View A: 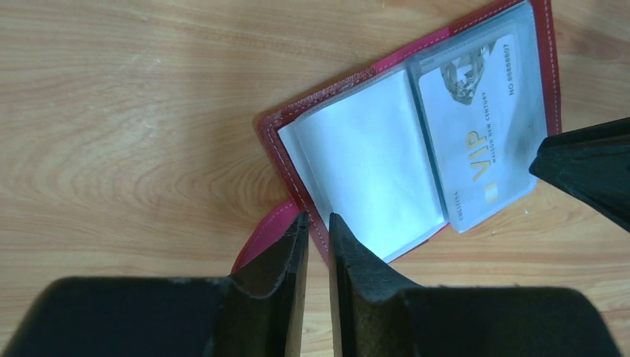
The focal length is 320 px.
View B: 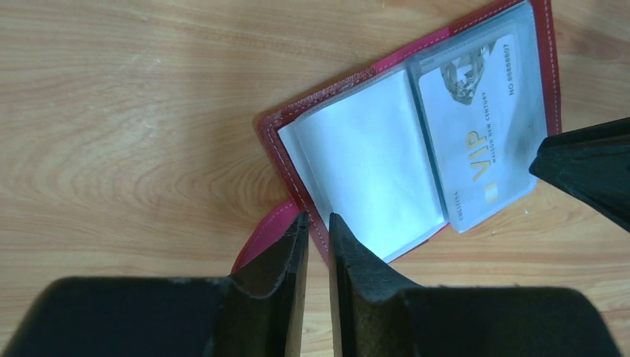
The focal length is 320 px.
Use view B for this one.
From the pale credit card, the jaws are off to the left as seen in the photo.
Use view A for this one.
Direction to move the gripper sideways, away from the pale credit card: left.
